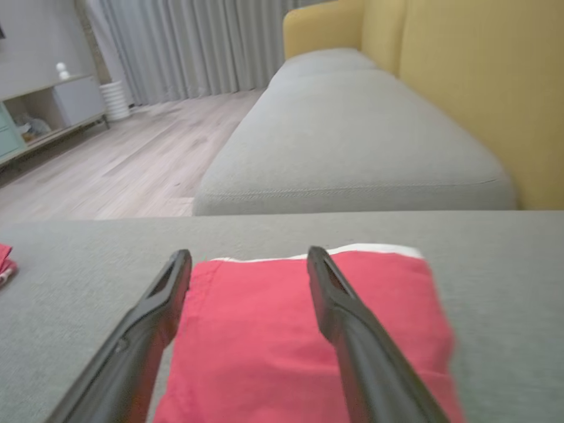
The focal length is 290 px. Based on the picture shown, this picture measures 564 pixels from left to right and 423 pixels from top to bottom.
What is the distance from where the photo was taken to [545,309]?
21.4 centimetres

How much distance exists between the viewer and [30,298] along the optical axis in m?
0.259

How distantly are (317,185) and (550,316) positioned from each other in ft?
1.141

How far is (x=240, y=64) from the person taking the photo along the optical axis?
3.404 meters

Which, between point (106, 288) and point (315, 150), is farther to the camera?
point (315, 150)

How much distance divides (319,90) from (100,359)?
1075 mm

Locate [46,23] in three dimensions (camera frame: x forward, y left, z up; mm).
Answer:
(2408, 2102, 1704)

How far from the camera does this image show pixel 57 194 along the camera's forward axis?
59.08 inches

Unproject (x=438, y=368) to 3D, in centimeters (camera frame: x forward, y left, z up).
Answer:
(14.3, -7.6, -7.6)

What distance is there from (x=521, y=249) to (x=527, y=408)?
0.159 meters

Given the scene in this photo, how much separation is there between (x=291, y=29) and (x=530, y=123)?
2408 mm

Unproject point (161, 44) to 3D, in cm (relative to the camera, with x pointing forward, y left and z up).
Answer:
(332.2, 139.2, 193.0)

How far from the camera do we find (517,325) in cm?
20.4

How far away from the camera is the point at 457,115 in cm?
76.4

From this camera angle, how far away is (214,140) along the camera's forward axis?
6.413 ft

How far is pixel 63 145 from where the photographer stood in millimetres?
2452

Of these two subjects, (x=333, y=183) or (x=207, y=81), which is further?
(x=207, y=81)

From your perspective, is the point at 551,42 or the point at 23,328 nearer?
the point at 23,328

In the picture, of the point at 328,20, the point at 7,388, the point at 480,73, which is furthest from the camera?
the point at 328,20

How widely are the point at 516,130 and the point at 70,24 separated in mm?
3654

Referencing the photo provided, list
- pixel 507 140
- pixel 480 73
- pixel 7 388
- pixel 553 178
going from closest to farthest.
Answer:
1. pixel 7 388
2. pixel 553 178
3. pixel 507 140
4. pixel 480 73

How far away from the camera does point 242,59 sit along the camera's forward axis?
337.1 centimetres

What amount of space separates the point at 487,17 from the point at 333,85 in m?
0.492
